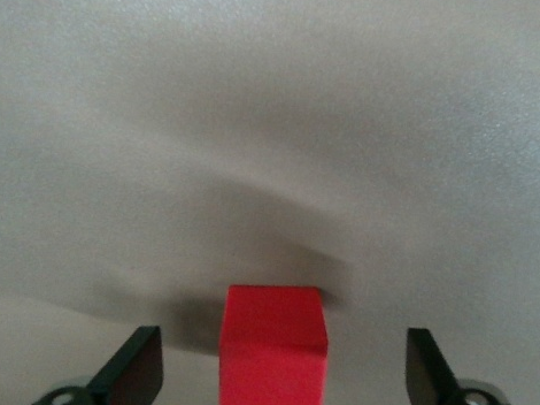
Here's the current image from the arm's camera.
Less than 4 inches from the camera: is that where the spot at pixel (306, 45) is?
no
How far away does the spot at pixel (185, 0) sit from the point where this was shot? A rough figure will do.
roughly 5 inches
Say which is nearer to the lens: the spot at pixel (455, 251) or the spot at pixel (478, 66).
the spot at pixel (478, 66)
